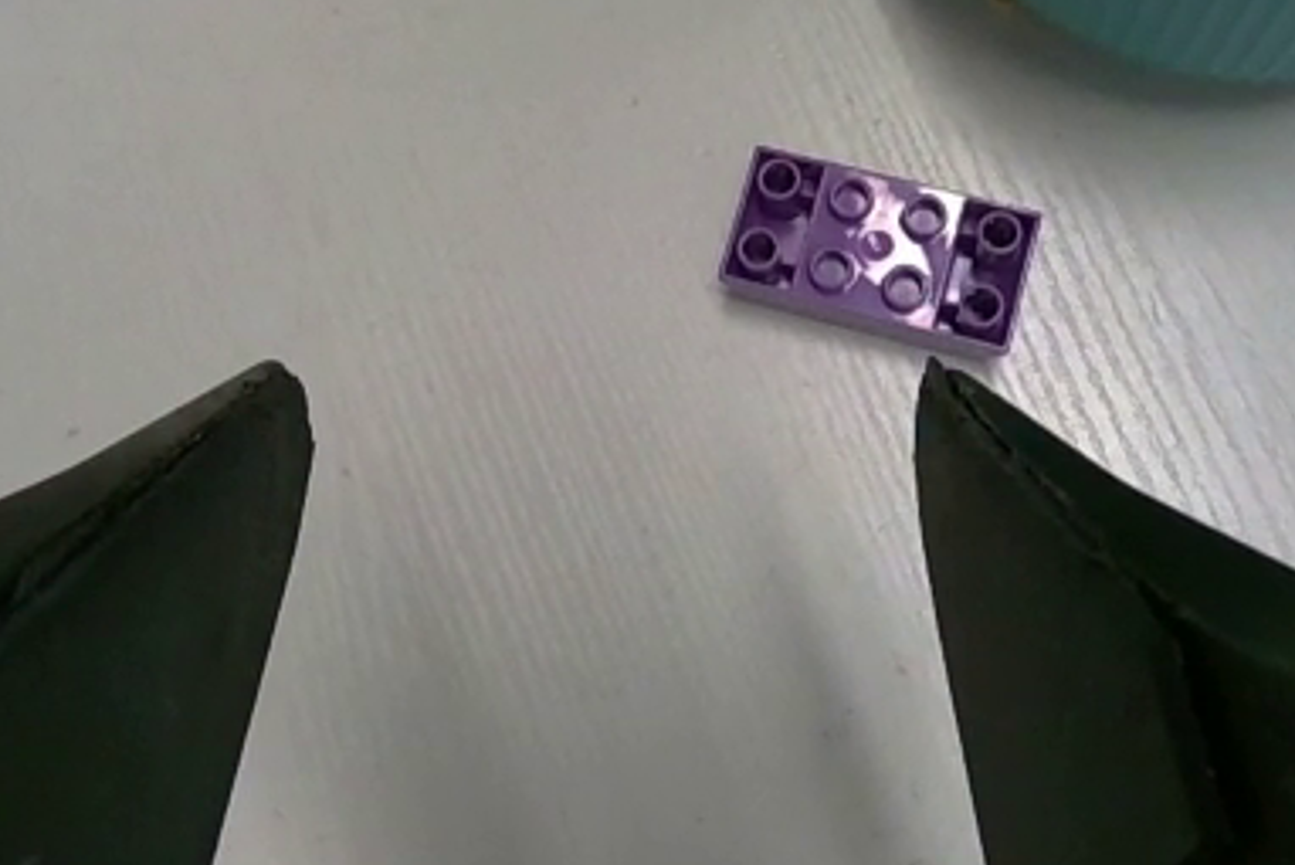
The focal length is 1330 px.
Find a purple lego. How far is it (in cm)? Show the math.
Pixel: (842, 245)
Opposite edges: (737, 216), (1022, 291)
Size in pixels = √((1022 − 737)² + (291 − 216)²) = 295 px
Real size ≈ 6.3 cm
Distance from the camera = focal length × real size ÷ size in pixels = 1330 × 6.3 ÷ 295 = 28.4 cm
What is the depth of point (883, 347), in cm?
29.7
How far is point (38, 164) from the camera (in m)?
0.344
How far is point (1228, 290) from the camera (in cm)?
28.8
